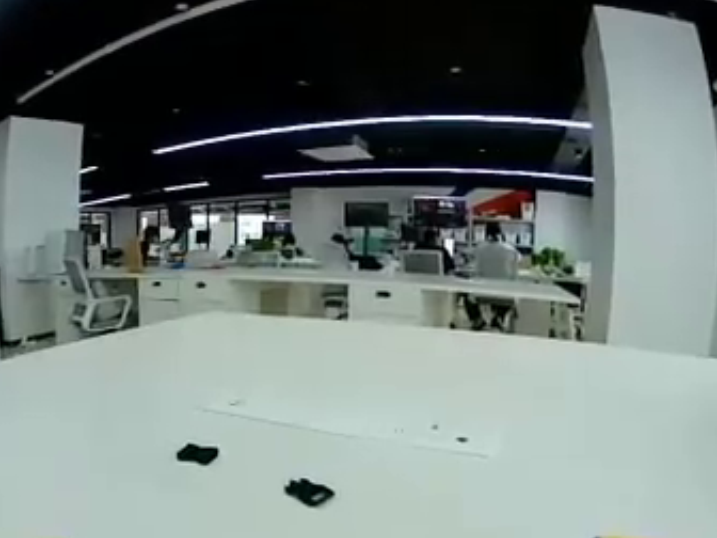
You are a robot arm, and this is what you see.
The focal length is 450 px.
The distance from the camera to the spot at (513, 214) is 494 cm.
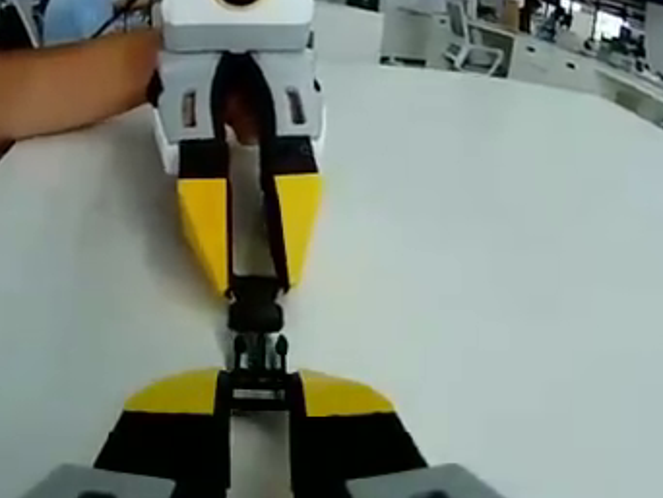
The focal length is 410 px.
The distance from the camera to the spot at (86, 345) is 14 cm.
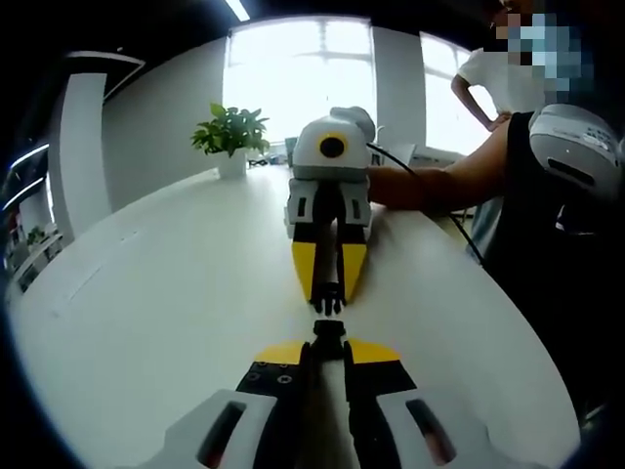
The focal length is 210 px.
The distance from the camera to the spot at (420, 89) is 168 cm.
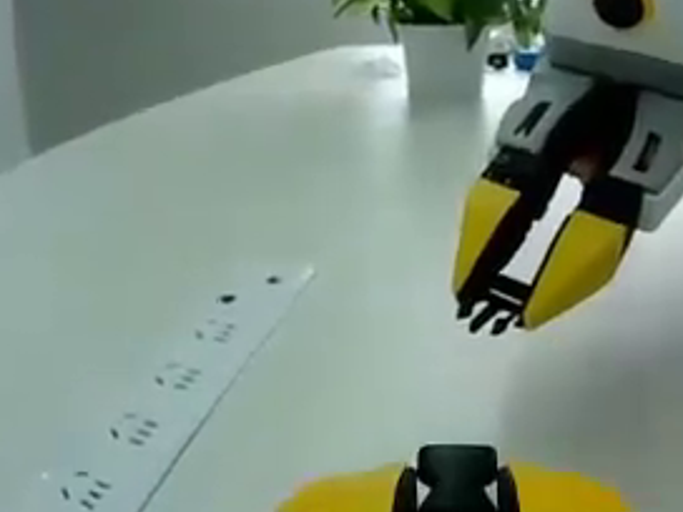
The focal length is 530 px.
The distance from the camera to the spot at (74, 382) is 28 cm.
